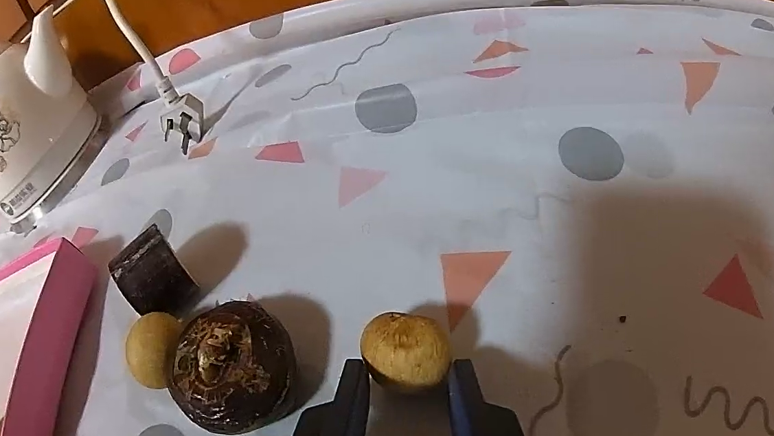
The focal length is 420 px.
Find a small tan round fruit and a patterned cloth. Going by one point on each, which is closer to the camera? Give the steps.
Small tan round fruit: at (406, 351), depth: about 11.5 cm
Patterned cloth: at (681, 217), depth: about 14.7 cm
Depths: 11.5 < 14.7
Answer: small tan round fruit
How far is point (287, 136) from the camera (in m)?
0.212
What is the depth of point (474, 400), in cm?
9.9
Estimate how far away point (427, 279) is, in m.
0.154
